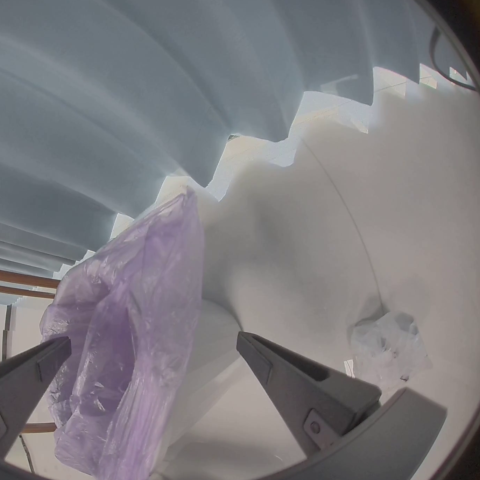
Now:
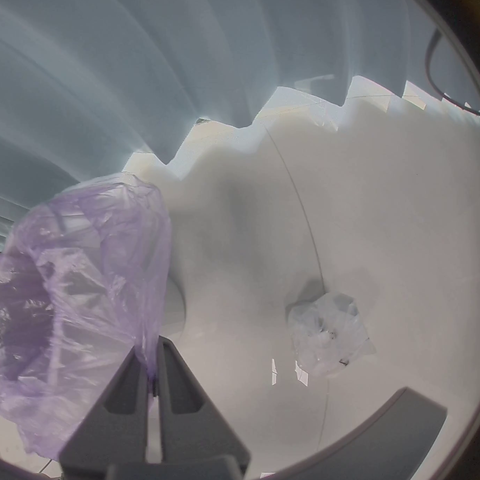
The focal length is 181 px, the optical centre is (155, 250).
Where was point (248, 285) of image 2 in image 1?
[307, 310]
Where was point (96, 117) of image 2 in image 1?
[126, 146]
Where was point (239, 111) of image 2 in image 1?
[274, 125]
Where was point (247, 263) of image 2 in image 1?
[304, 287]
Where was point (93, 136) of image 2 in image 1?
[125, 166]
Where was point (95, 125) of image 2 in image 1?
[126, 154]
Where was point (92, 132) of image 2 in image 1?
[123, 161]
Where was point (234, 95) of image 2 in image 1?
[268, 108]
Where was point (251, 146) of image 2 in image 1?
[289, 158]
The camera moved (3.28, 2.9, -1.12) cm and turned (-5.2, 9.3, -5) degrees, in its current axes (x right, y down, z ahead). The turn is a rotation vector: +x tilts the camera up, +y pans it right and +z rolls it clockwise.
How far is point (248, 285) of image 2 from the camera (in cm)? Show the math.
Match in image 1: (307, 310)
Lens distortion: too large to triangulate
Depth by eye ≈ 26.1 cm
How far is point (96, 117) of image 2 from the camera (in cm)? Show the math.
Match in image 1: (126, 146)
Lens distortion: too large to triangulate
Depth by eye ≈ 34.3 cm
